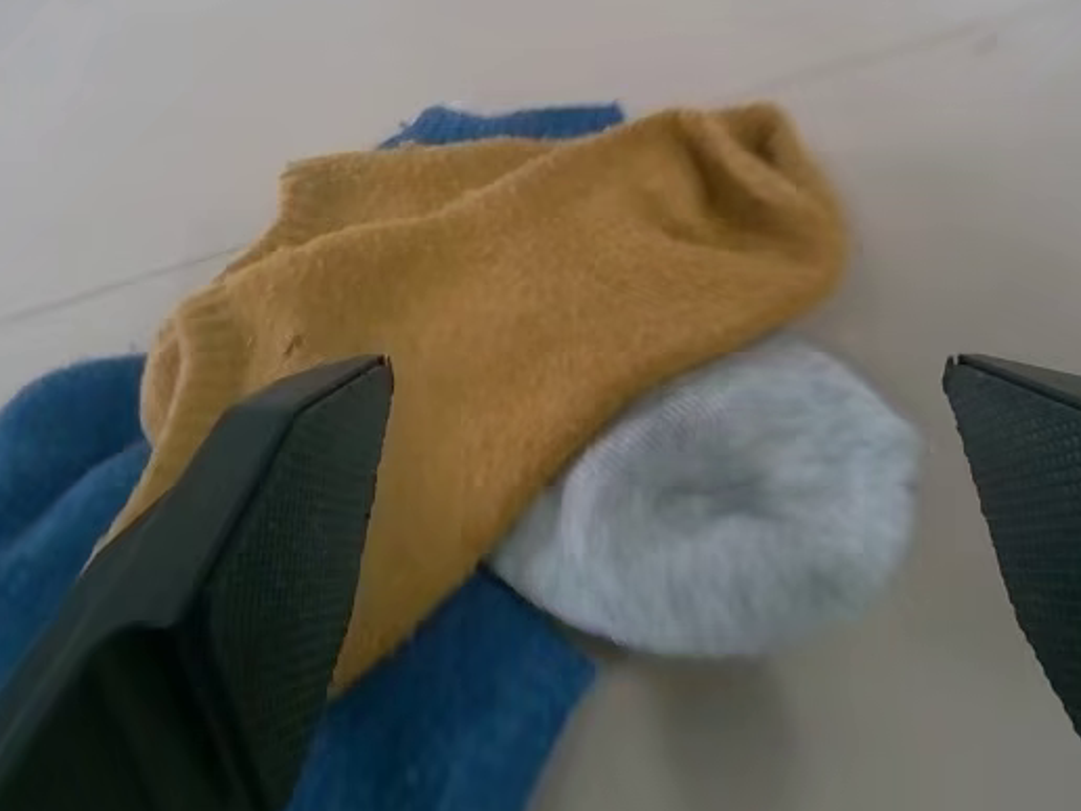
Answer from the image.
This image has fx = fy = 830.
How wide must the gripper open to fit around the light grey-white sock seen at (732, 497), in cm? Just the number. 6.3
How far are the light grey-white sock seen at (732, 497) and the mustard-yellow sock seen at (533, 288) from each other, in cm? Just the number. 6.1
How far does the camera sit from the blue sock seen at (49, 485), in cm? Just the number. 14.4
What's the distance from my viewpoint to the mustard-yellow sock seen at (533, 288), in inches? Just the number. 6.6
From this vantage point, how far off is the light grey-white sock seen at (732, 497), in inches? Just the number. 5.2
